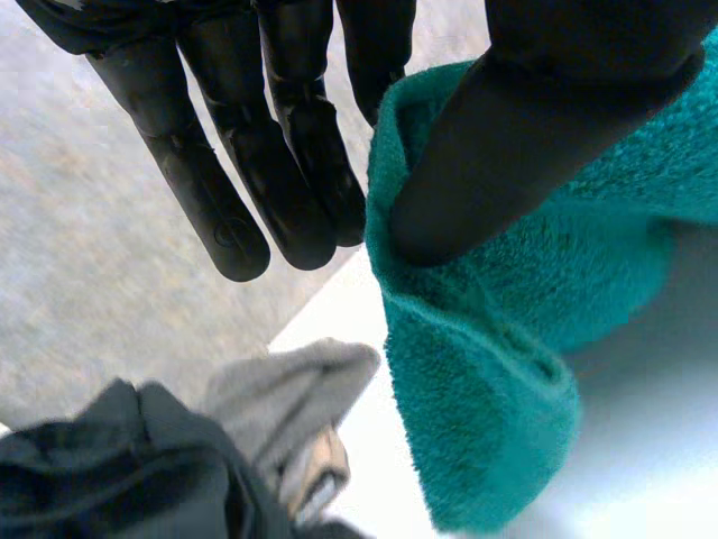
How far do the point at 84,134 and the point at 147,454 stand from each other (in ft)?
1.623

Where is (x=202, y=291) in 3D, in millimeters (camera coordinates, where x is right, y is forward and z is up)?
(-251, 700, -29)

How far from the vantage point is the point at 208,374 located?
2.364 ft

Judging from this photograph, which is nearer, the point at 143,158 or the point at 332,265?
the point at 143,158

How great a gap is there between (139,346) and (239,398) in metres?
0.323

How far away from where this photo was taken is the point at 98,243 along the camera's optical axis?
630mm

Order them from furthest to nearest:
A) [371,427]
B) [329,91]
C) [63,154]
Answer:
[329,91]
[63,154]
[371,427]

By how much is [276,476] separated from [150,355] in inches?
15.03

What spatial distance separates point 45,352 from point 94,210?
21.3 cm

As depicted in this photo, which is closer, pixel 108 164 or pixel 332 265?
pixel 108 164

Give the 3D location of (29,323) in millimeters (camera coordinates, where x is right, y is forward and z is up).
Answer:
(-461, 608, -71)

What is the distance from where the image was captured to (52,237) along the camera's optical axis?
0.606 meters

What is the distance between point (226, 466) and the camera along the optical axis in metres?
0.299

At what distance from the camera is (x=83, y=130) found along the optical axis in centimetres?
60.5

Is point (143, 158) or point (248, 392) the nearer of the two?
point (248, 392)

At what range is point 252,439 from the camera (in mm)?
391

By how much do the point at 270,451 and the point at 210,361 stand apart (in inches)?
14.37

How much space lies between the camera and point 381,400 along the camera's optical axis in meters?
0.444

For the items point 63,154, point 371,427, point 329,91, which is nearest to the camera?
point 371,427

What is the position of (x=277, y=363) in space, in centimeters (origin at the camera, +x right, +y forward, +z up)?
(-8.5, 45.6, -9.3)

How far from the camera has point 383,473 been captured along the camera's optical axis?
37.5 cm

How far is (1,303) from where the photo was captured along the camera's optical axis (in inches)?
23.30

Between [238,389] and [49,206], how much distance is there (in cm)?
40.2
